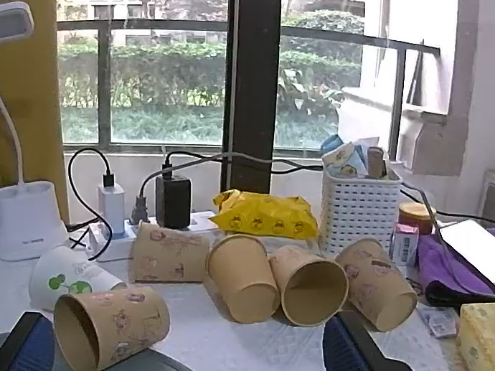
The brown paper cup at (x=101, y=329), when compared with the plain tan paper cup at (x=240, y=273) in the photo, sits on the left.
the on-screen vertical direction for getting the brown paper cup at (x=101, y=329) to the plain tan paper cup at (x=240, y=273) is up
